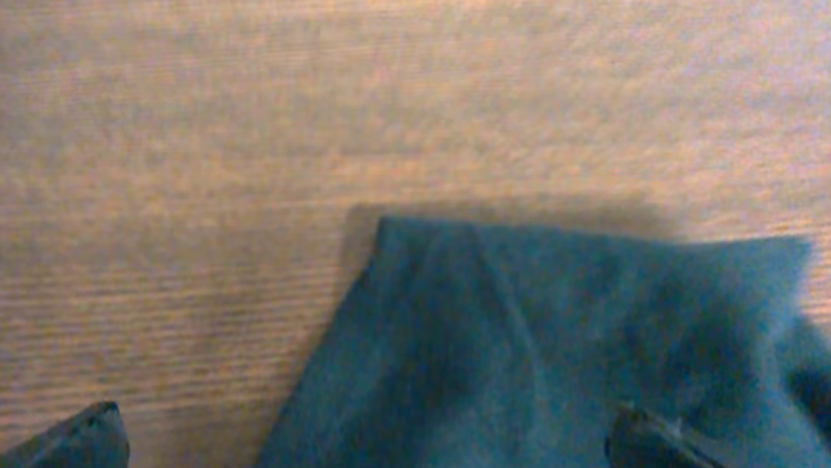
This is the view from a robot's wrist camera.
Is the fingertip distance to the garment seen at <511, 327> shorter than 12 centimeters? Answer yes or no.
Yes
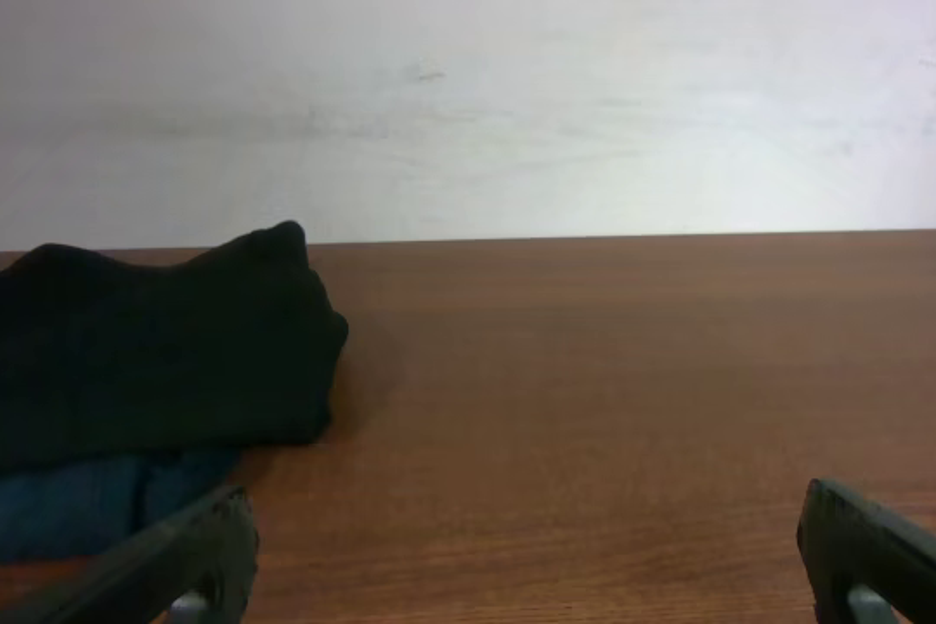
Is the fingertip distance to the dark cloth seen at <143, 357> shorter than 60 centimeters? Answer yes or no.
Yes
